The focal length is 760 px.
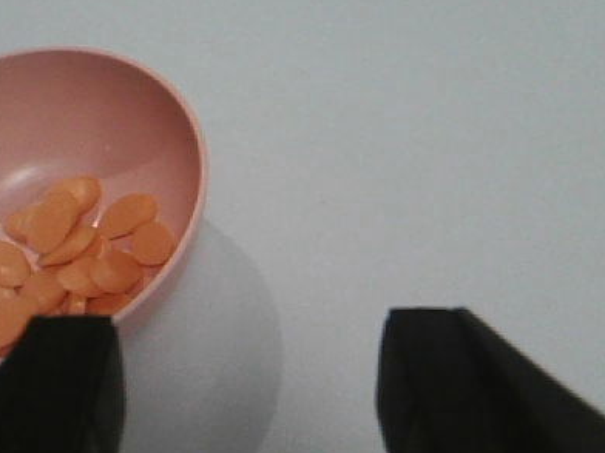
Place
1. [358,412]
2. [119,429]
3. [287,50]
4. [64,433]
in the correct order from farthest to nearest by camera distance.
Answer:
[287,50] > [358,412] > [119,429] > [64,433]

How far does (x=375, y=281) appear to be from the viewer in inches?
12.21

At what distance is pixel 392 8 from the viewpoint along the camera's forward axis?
1.272 feet

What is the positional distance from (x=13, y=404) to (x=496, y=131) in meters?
0.293

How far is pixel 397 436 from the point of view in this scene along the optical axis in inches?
4.21

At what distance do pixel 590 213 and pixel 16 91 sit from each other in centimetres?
24.3

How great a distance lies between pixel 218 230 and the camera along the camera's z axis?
1.053 ft

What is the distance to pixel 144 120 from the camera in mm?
310

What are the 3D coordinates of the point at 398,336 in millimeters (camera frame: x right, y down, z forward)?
(13, 15, 109)

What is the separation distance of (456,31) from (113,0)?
180mm

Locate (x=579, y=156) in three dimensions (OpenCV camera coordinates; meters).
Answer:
(0.118, -0.031, 0.340)

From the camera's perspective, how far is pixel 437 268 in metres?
0.313

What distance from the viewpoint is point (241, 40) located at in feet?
1.242

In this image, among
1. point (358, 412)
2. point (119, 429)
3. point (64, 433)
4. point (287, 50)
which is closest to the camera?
point (64, 433)

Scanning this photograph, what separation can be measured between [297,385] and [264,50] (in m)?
0.171

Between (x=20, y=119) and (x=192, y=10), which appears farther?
(x=192, y=10)

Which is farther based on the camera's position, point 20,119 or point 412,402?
point 20,119

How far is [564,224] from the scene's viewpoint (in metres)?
0.323

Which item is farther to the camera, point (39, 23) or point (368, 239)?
point (39, 23)

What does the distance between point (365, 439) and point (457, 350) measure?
0.606 feet

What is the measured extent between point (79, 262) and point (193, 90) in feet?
0.355

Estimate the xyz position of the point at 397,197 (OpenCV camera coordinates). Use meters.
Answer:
(0.040, -0.012, 0.330)

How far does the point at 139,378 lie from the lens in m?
0.289
